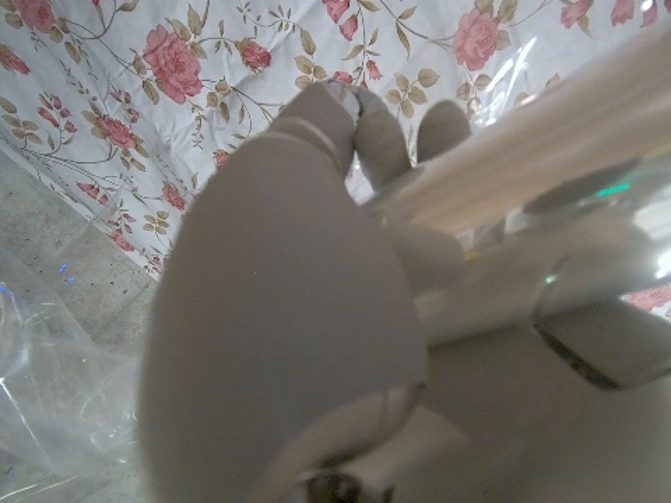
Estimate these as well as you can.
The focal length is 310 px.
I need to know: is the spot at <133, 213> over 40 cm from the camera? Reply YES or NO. YES.
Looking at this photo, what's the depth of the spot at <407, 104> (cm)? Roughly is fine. 39 cm from the camera.
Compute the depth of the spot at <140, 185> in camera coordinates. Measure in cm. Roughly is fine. The depth is 65 cm.
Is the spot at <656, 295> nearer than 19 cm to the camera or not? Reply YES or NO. NO.
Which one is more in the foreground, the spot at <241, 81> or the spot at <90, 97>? That would be the spot at <241, 81>.
